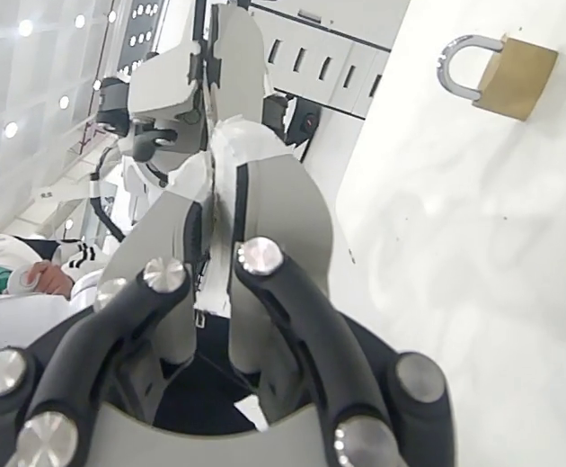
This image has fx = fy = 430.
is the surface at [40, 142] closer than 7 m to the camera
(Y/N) Y
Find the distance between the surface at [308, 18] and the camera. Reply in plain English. The depth is 2.19 m.
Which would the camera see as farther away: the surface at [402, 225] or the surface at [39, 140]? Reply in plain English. The surface at [39, 140] is the farther one.
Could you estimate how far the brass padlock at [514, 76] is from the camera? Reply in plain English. It's roughly 0.28 m from the lens.
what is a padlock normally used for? it's used to lock things like gates, lockers or boxes so others can't open them.
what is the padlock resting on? a white surface
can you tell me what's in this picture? a robot gripper with grey fingers and black linkages is next to a white surface with a brass padlock on it, in a bright room with other equipment and part of a person in the background.
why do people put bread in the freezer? freezing it keeps it from going stale or moldy for much longer.
